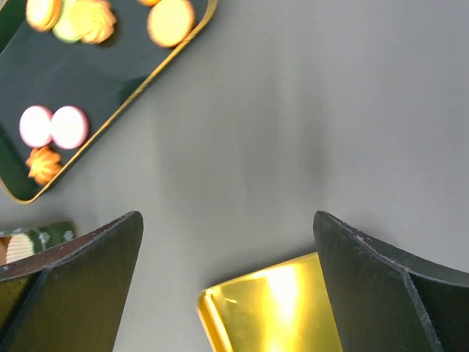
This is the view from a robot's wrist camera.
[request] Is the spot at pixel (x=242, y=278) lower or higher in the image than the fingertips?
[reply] lower
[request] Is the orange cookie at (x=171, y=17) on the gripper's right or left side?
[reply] left
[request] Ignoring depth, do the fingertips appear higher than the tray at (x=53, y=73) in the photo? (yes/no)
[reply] no
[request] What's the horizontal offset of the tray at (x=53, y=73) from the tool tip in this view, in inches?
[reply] 7.8in left
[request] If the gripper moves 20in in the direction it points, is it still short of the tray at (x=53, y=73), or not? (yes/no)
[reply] no
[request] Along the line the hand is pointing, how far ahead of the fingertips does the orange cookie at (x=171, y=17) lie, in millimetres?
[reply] 199mm
